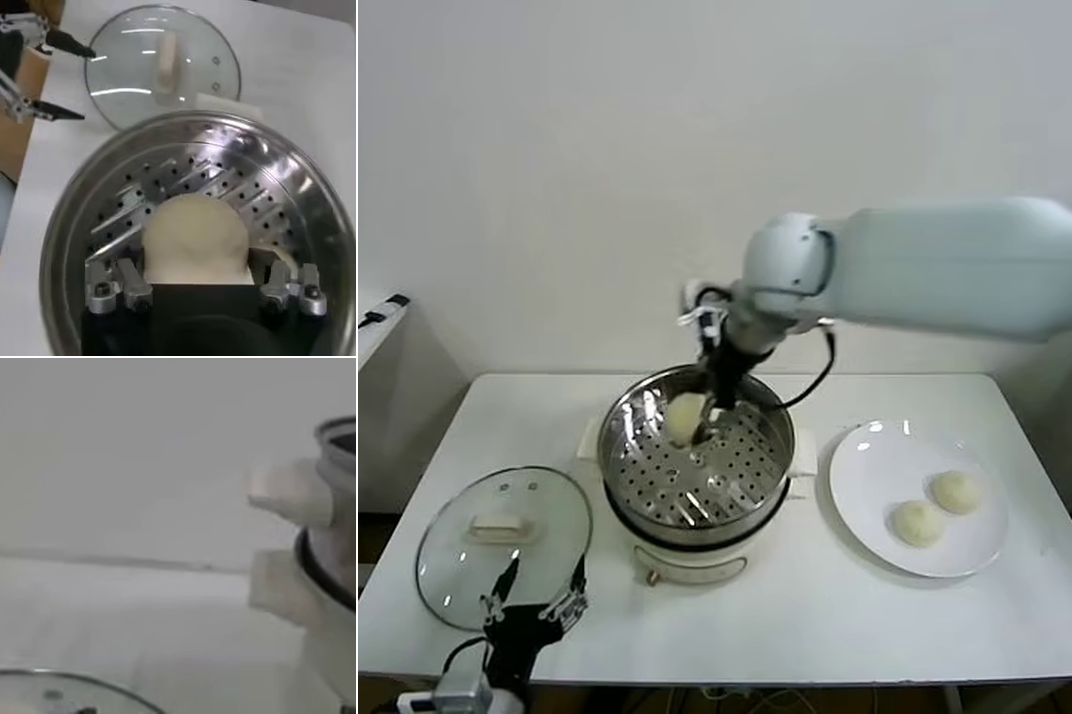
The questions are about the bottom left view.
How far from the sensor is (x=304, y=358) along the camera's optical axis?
639 millimetres

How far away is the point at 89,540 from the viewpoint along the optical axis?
0.724 meters

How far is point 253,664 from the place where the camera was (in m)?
0.525

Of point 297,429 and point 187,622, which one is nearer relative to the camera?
point 187,622

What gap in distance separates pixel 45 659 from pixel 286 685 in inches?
8.11

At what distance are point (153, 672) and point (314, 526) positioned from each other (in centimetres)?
23.8

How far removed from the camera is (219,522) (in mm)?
703

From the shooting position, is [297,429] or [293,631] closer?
[293,631]

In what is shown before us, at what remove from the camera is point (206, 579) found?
69.3cm

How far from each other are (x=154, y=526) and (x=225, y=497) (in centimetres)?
8.8

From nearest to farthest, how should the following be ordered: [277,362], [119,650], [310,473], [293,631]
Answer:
[310,473], [119,650], [293,631], [277,362]

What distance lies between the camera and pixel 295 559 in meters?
0.358

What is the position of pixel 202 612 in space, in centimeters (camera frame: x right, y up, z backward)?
(2.6, -7.9, -61.5)

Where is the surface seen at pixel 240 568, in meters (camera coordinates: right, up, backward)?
(0.074, -0.039, -0.718)

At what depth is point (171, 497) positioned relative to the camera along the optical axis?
0.699 meters

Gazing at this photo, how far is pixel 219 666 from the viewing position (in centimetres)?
52.0

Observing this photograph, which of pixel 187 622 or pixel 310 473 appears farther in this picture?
pixel 187 622

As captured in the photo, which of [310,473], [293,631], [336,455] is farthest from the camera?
[293,631]

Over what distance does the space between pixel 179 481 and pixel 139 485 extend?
4.5 cm

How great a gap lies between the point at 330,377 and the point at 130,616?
32.2cm

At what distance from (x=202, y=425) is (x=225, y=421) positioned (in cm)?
2.4

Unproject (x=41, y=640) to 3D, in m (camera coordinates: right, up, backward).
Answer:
(-0.123, -0.095, -0.548)

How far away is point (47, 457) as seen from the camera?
0.696m
